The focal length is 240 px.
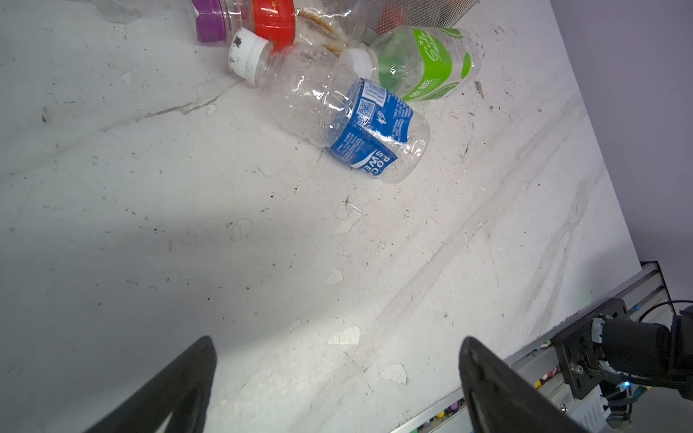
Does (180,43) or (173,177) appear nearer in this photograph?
(173,177)

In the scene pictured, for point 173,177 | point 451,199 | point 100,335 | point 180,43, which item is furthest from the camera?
point 451,199

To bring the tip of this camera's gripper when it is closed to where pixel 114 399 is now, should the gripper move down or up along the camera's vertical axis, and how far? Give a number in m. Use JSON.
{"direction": "down", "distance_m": 0.051}

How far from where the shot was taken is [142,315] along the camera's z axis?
0.153 metres

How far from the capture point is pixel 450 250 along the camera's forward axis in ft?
0.888

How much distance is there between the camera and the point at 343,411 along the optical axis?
0.625 feet

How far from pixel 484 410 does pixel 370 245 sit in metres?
0.153

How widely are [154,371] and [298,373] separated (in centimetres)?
9.2

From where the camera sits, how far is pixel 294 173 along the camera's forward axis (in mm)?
213

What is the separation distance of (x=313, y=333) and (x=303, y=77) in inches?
7.12

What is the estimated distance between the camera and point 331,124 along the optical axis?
186mm

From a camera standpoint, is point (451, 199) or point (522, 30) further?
point (522, 30)

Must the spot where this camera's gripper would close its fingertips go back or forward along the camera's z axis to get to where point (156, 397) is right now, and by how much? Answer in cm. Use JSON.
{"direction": "back", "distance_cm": 2.9}

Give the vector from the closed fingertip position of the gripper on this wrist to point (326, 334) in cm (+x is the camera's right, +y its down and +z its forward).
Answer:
(-1.0, 4.1, 10.3)

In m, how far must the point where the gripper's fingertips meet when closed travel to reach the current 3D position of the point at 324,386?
0.121

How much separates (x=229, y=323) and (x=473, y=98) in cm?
39.3

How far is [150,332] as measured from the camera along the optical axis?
153mm

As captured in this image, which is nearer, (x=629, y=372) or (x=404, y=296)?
(x=404, y=296)

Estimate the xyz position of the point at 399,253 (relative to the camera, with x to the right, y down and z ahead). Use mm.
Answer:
(58, 38, 241)

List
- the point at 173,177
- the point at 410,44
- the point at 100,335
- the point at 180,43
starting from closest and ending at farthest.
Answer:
the point at 100,335, the point at 173,177, the point at 180,43, the point at 410,44

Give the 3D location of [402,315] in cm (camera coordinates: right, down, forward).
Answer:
(5.9, 9.0, 22.9)

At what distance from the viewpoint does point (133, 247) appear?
6.23 inches

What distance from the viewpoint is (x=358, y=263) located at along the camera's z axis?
0.221 metres

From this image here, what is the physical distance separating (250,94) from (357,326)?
20.9 centimetres

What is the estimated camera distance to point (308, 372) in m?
0.186

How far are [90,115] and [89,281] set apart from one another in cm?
10.2

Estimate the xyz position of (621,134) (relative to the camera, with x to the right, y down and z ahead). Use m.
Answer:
(0.597, -0.155, 0.516)
